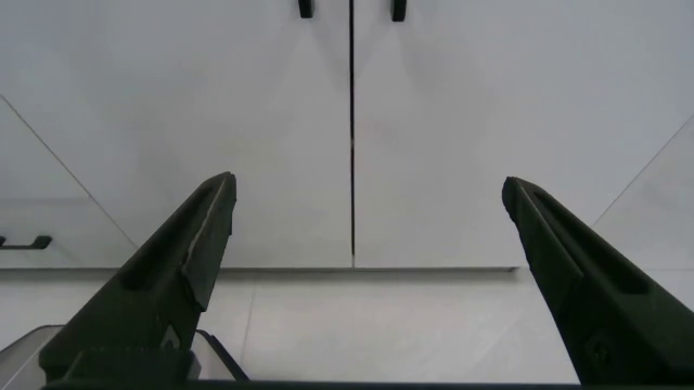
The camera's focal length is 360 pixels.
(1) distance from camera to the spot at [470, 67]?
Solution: 357 mm.
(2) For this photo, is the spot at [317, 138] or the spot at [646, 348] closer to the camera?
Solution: The spot at [646, 348].
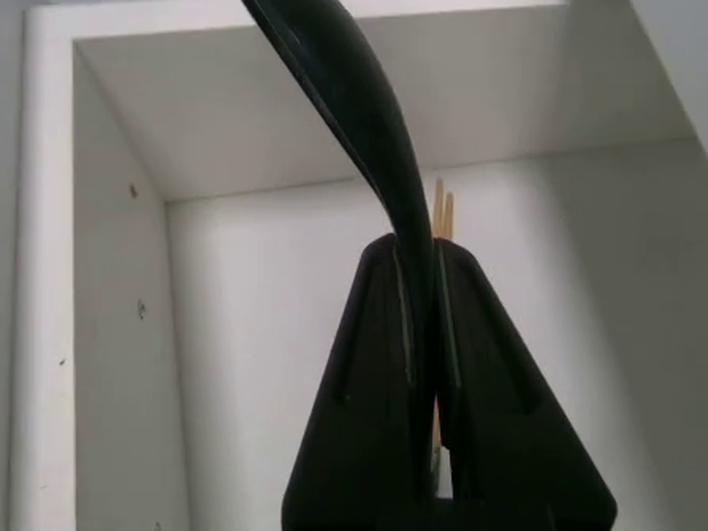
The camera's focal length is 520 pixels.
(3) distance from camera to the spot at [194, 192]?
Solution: 336 mm.
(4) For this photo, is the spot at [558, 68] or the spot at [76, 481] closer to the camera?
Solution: The spot at [76, 481].
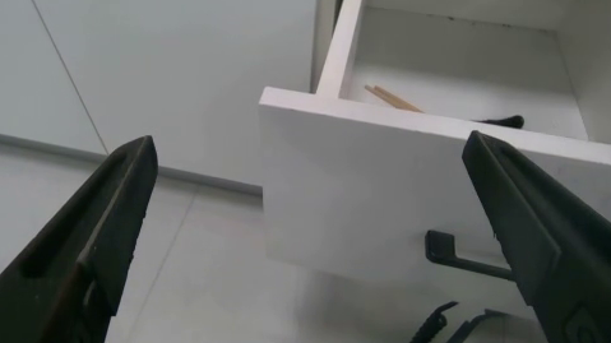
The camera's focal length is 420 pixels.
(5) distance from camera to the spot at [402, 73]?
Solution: 589 mm.
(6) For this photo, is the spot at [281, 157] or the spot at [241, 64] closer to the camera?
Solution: The spot at [281, 157].
